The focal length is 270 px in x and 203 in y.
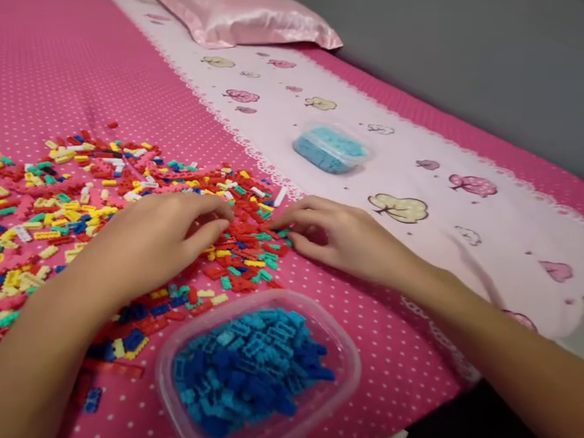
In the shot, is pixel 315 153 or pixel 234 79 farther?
pixel 234 79

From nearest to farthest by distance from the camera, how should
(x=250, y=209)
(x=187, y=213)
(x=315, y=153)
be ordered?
(x=187, y=213) < (x=250, y=209) < (x=315, y=153)

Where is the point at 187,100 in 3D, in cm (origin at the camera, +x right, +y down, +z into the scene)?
(-18.3, -28.4, 44.7)

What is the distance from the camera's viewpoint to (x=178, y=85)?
0.474m

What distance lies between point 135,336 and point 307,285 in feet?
0.527

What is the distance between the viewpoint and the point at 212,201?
0.201 meters

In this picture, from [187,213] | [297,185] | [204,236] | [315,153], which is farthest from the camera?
[315,153]

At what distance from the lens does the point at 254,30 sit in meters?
0.742

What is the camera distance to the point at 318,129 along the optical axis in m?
0.455

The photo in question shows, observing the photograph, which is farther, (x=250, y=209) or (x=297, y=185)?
(x=297, y=185)

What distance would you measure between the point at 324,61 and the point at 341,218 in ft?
2.849

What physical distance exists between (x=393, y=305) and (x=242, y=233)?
0.555 feet

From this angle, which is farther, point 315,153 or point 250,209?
point 315,153

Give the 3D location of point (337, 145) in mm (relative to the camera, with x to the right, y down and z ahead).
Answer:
(64, -147, 443)

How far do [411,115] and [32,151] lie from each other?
77.5cm

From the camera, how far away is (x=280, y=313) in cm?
21.5

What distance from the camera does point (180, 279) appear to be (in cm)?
22.5

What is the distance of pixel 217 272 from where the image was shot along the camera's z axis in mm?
239

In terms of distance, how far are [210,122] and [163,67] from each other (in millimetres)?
276

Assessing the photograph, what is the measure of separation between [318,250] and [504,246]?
0.295 metres

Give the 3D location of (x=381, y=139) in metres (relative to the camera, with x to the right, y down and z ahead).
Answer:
(0.165, -0.207, 0.602)

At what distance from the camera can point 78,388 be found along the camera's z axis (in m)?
0.137

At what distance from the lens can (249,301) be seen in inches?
7.72
